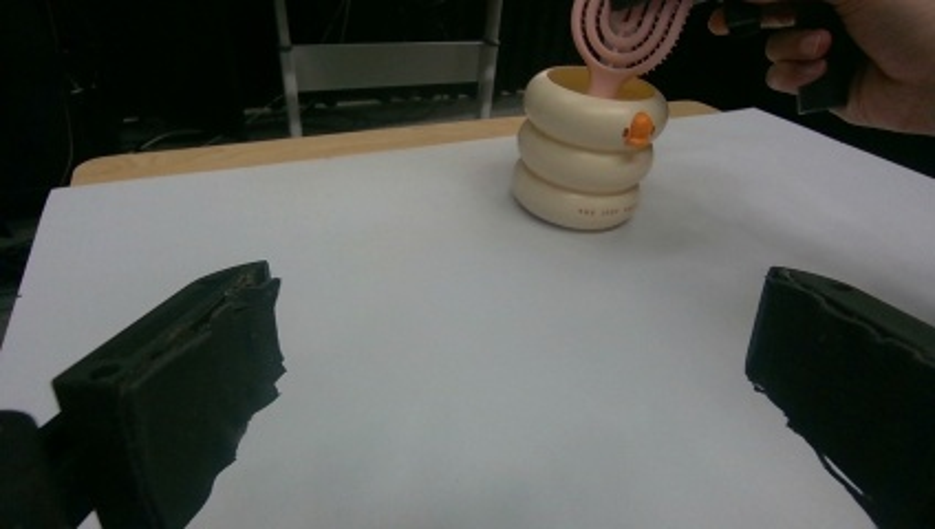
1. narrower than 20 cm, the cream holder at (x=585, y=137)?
yes
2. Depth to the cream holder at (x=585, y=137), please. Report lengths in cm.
about 31.8 cm
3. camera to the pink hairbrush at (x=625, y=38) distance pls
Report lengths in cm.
about 30.8 cm
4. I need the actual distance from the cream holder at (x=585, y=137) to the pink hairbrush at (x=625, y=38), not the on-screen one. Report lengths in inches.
about 2.6 in
